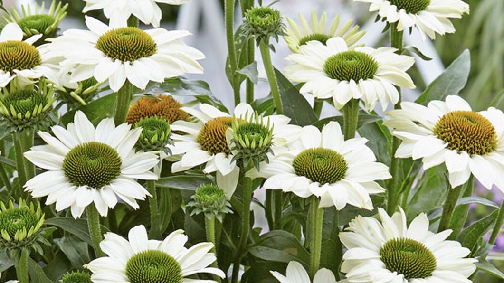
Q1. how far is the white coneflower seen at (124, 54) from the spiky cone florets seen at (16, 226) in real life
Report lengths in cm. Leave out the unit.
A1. 12.4

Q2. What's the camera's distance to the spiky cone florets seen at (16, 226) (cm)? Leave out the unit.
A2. 82.5

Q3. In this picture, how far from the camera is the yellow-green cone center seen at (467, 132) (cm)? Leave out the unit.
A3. 87.3

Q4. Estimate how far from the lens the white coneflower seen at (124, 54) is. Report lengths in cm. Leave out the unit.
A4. 86.6

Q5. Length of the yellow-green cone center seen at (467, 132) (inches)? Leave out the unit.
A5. 1.4

